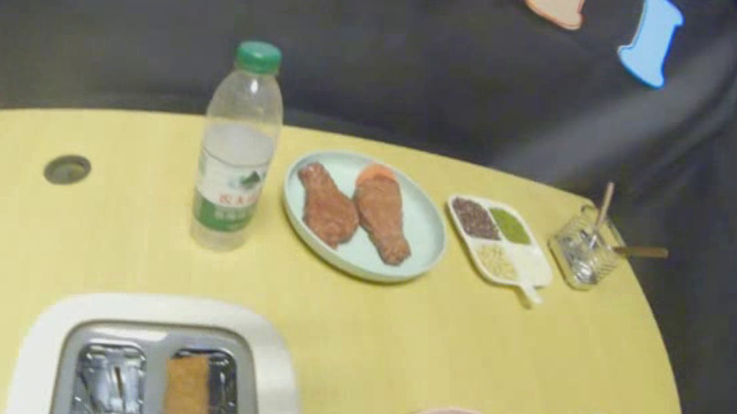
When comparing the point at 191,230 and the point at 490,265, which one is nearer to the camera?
the point at 191,230

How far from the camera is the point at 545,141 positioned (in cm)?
91.5

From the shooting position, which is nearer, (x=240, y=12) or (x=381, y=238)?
(x=381, y=238)

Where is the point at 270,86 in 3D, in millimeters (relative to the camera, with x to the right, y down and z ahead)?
(-66, -106, 320)

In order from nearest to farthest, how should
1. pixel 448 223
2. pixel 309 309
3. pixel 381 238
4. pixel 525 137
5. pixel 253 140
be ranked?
1. pixel 253 140
2. pixel 309 309
3. pixel 381 238
4. pixel 448 223
5. pixel 525 137

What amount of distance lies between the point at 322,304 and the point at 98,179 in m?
0.307

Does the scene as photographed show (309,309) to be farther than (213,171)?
Yes

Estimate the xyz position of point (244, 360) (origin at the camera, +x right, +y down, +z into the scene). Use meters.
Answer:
(-0.051, 0.075, 0.171)

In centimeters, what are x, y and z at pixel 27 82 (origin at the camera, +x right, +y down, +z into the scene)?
(-50.3, -27.0, 53.3)

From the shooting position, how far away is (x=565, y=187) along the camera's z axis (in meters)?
0.980

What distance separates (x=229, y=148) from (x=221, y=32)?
383mm

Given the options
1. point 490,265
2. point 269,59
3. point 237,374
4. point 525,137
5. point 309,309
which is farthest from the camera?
point 525,137

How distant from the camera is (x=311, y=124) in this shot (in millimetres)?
783

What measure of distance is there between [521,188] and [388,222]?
1.412 feet

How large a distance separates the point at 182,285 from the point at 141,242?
73 millimetres

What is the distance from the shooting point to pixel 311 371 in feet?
1.189

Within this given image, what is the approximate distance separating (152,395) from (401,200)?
478 millimetres

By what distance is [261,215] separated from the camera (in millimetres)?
496

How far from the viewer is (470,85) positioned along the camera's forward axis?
0.789 metres

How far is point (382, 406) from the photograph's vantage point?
363 mm

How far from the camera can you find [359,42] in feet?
2.243

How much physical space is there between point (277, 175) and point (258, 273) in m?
0.188

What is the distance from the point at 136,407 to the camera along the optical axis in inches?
5.43
